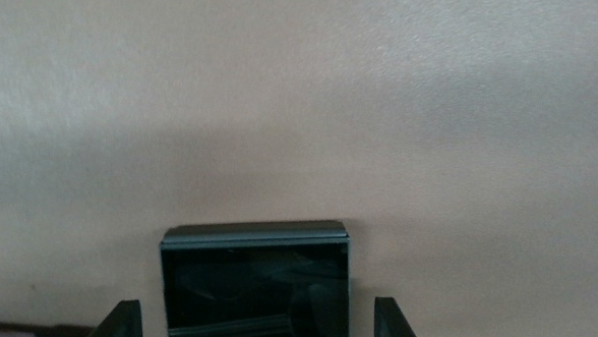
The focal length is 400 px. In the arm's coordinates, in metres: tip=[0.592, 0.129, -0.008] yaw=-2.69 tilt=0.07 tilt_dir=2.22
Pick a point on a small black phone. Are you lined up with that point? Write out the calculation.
Small black phone: pixel (255, 304)
Going straight down, the gripper lands at: (260, 306)
Error right in the image ≈ -0.001 m
Error up in the image ≈ 0.008 m
Image right, in the arm's axes = (cos(yaw), sin(yaw)) = (cos(-2.69), sin(-2.69)) = (-0.900, -0.436)
Image up, in the arm's axes = (-sin(yaw), cos(yaw)) = (0.436, -0.900)
Move = error right × image right + error up × image up = -0.001 × (-0.900, -0.436) + 0.008 × (0.436, -0.900) = (0.004, -0.007) m
New position = tip + move = (0.592, 0.129) + (0.004, -0.007) = (0.596, 0.122) m
Distance to move = √(0.004² + (-0.007)²) = 0.008 m
Lined up (within 0.02 m)? 0.008 < 0.02, so yes
